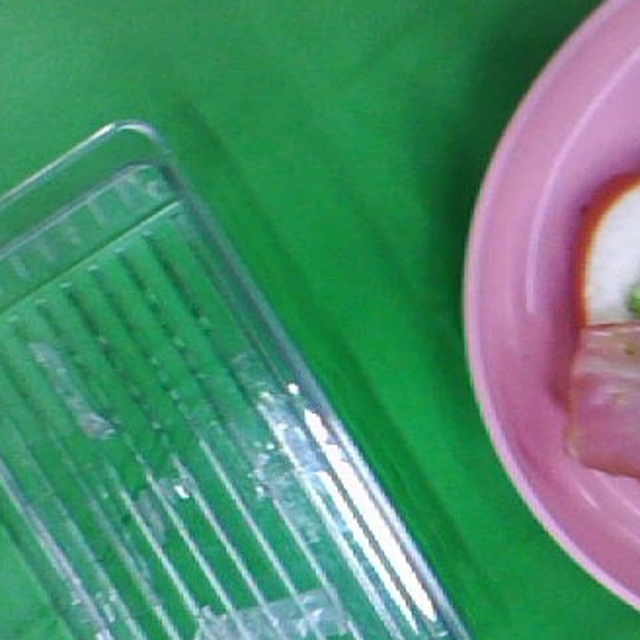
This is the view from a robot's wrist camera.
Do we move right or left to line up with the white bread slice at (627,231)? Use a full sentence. For alignment with the white bread slice at (627,231), the direction of travel is right.
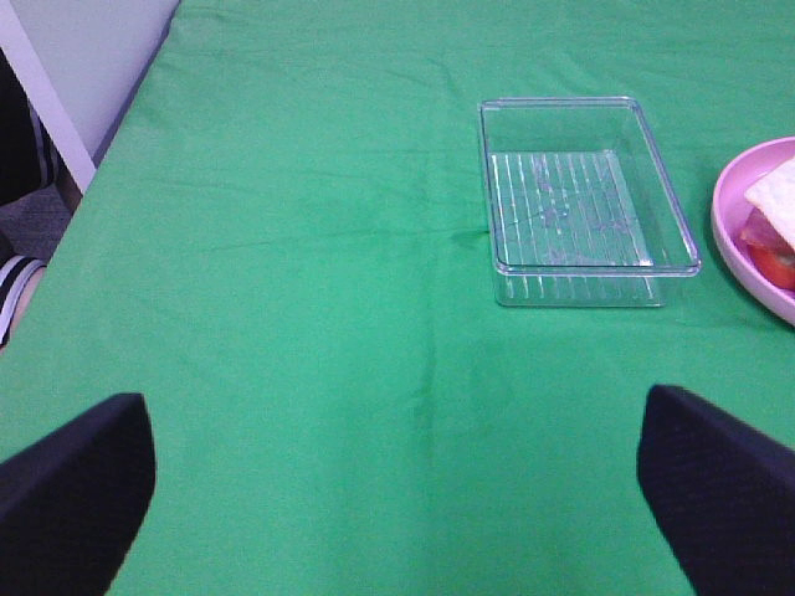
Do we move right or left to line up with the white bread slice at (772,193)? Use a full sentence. For alignment with the white bread slice at (772,193), the direction of travel is right.
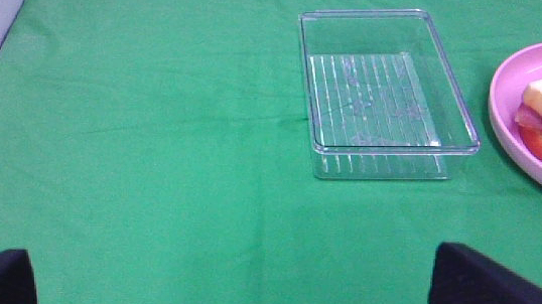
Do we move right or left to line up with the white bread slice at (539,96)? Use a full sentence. For alignment with the white bread slice at (539,96), the direction of travel is right.
